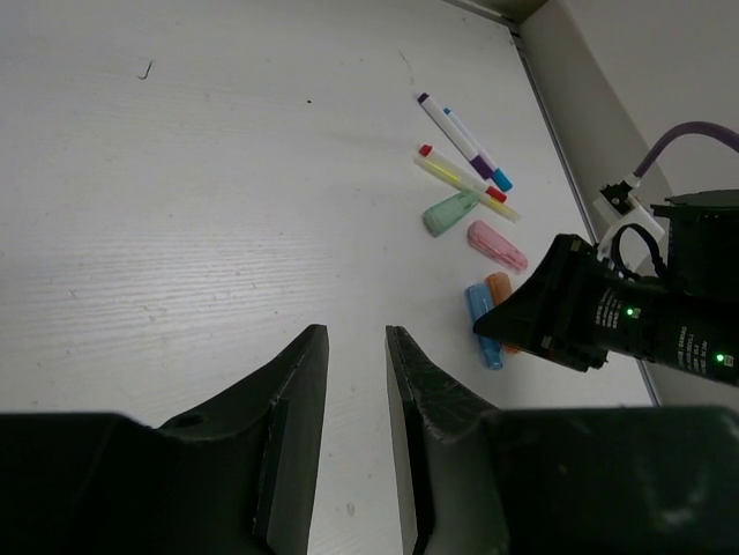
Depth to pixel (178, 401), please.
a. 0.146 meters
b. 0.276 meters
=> b. 0.276 meters
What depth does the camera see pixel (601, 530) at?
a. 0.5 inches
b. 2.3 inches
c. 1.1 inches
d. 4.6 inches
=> c. 1.1 inches
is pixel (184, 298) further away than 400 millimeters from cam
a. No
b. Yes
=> a. No
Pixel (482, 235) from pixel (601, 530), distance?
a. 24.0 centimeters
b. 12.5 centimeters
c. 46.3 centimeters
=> c. 46.3 centimeters
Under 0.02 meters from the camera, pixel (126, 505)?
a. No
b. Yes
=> a. No
